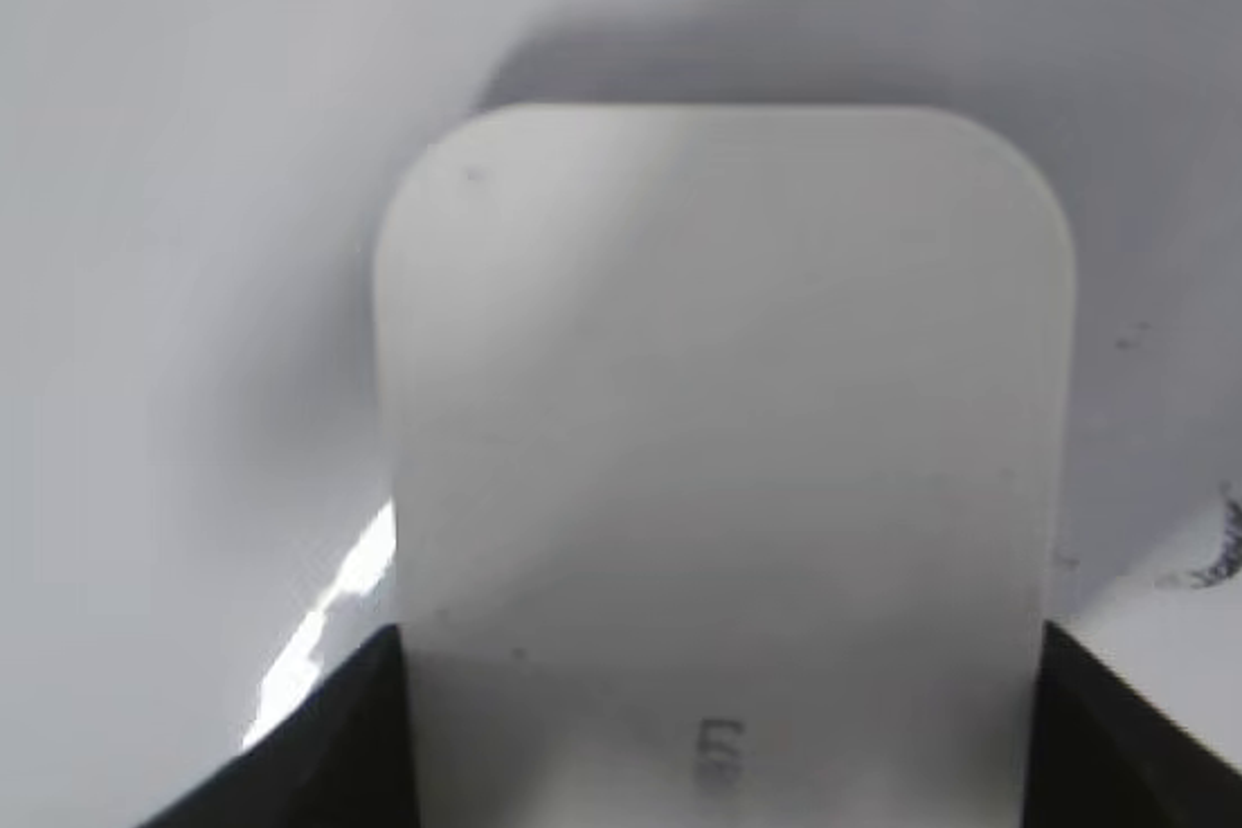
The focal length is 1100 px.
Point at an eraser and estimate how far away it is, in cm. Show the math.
Location: (721, 370)
Edges: (397, 574), (1047, 574)
Size in pixels = 1047 − 397 = 650 px
Physical size ≈ 6.0 cm
Depth = focal length × physical size ÷ size in pixels = 1100 × 6.0 ÷ 650 = 10.2 cm
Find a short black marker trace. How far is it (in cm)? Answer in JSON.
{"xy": [1236, 545], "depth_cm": 14.3}
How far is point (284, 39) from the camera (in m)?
0.125
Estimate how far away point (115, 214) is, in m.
0.132
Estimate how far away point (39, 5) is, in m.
0.125
